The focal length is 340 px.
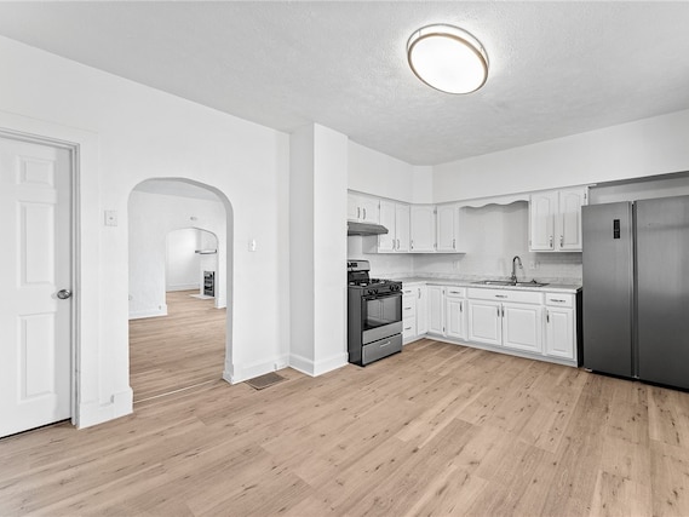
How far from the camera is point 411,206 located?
5.47 meters

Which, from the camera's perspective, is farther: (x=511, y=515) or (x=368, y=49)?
(x=368, y=49)

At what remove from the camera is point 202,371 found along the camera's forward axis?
3796 millimetres

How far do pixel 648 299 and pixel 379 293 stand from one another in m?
2.68

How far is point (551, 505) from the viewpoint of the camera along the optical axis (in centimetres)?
173

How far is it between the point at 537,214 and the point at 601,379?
2.01m

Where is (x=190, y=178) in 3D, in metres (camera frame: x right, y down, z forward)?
(-1.39, -0.72, 3.11)

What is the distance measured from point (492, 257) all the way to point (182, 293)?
10.2m

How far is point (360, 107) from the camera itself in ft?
10.7

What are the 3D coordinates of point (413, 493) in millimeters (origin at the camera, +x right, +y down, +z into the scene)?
(374, 1267, 1834)

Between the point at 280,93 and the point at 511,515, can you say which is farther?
the point at 280,93

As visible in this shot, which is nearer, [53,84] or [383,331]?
[53,84]

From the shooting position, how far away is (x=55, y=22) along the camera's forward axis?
6.98 ft

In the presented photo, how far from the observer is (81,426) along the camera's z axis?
252cm

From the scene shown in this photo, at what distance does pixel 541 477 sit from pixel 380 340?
228cm

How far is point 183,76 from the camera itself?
107 inches

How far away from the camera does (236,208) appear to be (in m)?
3.46

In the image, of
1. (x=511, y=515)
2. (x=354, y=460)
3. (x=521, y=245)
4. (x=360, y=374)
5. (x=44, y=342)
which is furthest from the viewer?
(x=521, y=245)

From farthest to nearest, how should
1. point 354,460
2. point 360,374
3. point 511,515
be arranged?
point 360,374
point 354,460
point 511,515

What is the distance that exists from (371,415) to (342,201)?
7.54 feet

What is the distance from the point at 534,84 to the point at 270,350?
11.6ft

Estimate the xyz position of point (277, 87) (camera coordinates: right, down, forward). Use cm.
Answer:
(-56, -144, 288)

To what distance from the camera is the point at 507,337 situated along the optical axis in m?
4.24
